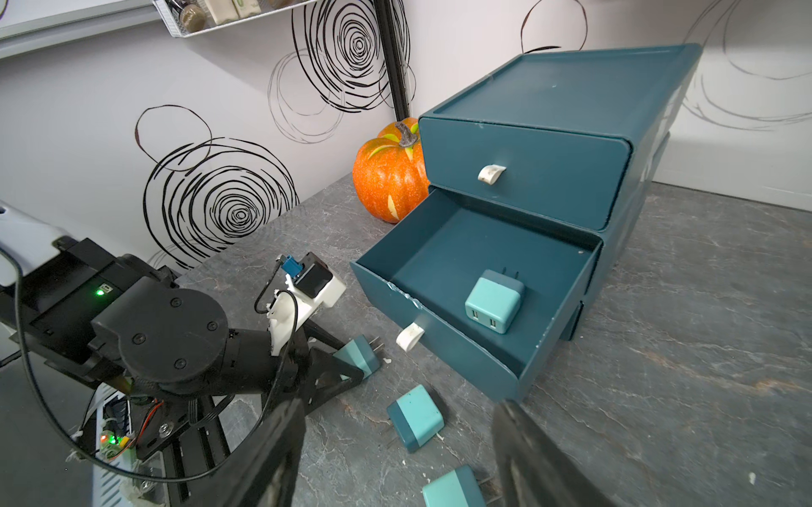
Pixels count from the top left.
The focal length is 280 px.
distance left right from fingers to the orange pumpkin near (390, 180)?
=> 16 millimeters to the left
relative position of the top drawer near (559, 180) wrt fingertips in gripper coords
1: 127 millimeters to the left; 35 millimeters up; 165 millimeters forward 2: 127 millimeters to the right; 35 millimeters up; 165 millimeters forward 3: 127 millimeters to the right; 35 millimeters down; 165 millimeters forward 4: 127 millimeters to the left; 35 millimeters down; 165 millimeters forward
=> 2: 127 millimeters to the right; 35 millimeters up; 165 millimeters forward
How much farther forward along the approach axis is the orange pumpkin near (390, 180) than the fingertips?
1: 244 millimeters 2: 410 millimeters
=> 2: 410 millimeters
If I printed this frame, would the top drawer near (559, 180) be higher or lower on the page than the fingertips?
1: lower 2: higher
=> 2: higher
